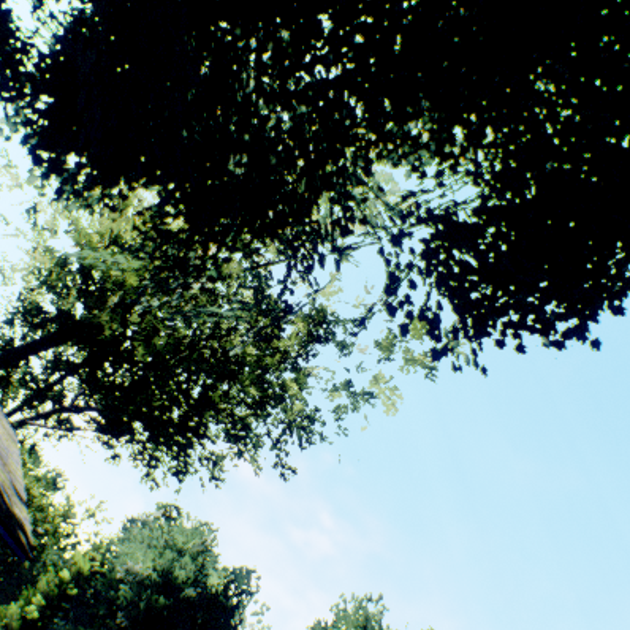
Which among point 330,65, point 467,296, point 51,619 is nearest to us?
point 467,296

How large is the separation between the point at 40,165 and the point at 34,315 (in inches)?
431

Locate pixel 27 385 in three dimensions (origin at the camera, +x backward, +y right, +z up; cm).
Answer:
(-2225, -1311, -323)

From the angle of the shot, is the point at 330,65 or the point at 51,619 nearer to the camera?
the point at 330,65

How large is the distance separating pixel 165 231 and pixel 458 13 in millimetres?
8493

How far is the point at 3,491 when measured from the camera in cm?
770

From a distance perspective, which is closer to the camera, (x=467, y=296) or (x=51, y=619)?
(x=467, y=296)

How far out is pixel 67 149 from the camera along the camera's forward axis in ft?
34.0

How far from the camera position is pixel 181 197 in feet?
39.1

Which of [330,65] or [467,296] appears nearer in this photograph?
[467,296]

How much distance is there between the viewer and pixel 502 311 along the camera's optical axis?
9.64m

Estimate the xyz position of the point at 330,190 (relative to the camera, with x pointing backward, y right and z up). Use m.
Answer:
(-12.17, 0.33, 2.91)

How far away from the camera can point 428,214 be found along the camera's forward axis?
732cm

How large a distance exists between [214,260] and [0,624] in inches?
3387

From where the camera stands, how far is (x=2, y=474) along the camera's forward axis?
830 cm

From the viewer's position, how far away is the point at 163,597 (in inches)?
2727

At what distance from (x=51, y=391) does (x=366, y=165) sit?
14497 millimetres

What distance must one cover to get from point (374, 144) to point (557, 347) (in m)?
6.11

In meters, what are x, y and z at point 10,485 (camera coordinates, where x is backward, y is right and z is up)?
(-8.36, -5.29, -2.96)

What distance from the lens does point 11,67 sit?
10655 mm

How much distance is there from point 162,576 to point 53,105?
76700 mm

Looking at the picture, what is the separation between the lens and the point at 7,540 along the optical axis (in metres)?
6.85

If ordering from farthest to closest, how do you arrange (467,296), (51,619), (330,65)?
(51,619) → (330,65) → (467,296)
